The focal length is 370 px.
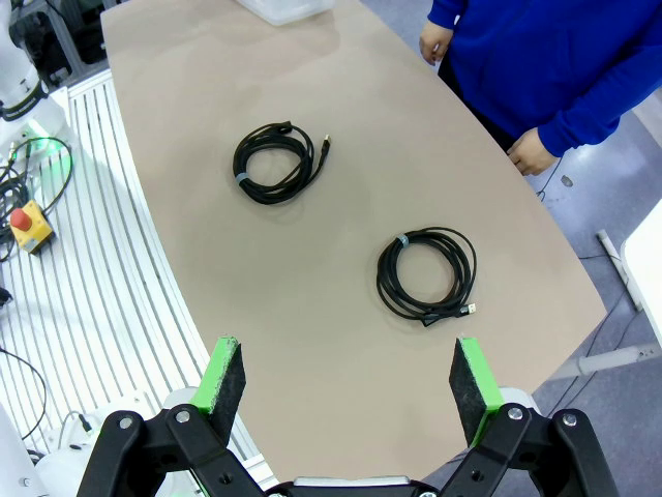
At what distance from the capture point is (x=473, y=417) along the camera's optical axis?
106 mm

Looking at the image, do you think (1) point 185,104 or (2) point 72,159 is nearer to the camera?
(1) point 185,104

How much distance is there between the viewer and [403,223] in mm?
550

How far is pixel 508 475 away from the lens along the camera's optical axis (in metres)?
1.211

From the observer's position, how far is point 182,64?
629mm

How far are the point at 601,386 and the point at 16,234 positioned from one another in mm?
2186

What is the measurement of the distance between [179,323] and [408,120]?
536 millimetres

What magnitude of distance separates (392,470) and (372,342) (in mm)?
174

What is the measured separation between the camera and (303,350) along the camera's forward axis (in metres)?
0.469

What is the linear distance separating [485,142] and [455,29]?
1.158 feet

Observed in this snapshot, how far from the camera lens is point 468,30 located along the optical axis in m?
0.686

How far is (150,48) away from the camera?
64.2cm

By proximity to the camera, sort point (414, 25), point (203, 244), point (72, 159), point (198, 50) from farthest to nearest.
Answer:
point (414, 25) > point (72, 159) > point (198, 50) > point (203, 244)

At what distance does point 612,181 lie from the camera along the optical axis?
1.861 meters

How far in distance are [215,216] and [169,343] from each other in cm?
24.3

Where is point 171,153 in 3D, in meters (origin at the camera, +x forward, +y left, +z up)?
(0.552, 0.262, 0.168)

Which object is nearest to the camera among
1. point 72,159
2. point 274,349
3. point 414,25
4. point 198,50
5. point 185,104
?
point 274,349

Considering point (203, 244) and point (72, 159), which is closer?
point (203, 244)

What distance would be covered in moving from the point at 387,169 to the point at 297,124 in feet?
0.551

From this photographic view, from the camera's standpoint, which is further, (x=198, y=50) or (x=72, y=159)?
(x=72, y=159)

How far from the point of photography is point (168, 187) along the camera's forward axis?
1.738ft

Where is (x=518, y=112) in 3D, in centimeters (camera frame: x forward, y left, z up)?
(69.3, -40.0, 31.1)

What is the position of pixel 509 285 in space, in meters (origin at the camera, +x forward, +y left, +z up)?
(0.534, -0.274, -0.043)
